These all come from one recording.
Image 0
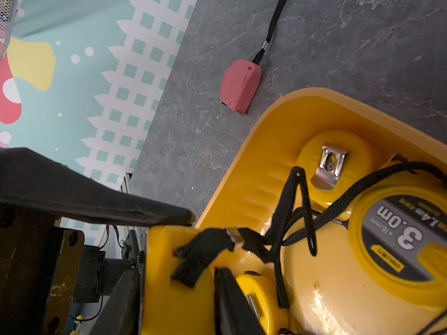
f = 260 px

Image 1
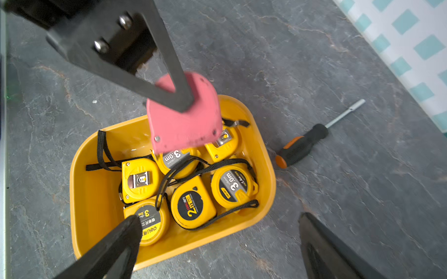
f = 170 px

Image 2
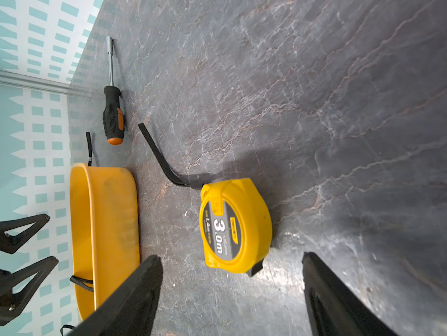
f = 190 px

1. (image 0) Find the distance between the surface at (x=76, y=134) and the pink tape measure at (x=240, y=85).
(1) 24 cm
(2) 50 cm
(2) 50 cm
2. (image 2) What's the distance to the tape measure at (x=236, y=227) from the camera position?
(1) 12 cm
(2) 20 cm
(1) 12 cm
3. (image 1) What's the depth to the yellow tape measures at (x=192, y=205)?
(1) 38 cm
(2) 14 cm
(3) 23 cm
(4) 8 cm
(3) 23 cm
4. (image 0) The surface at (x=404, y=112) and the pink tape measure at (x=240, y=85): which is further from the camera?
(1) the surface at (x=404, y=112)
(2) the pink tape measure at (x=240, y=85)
(2) the pink tape measure at (x=240, y=85)
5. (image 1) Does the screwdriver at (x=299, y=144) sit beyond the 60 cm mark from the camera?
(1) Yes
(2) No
(2) No
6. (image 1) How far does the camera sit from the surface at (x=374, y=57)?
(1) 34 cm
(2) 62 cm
(1) 34 cm
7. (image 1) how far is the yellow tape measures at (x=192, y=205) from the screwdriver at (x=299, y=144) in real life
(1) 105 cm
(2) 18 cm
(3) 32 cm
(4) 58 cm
(2) 18 cm
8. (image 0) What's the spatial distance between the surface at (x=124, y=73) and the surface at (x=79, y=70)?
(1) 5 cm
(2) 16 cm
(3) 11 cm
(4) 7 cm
(3) 11 cm
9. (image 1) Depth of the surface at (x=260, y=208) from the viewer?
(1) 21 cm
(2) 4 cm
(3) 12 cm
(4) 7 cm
(1) 21 cm
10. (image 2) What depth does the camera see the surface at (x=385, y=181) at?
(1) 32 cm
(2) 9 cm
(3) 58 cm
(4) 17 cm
(2) 9 cm
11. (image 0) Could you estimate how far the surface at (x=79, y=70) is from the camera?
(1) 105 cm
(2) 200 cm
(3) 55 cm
(3) 55 cm
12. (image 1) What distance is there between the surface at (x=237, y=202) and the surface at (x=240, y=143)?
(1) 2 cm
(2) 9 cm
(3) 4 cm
(2) 9 cm
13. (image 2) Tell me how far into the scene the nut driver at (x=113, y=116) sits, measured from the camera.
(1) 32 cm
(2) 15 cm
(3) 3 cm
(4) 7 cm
(1) 32 cm
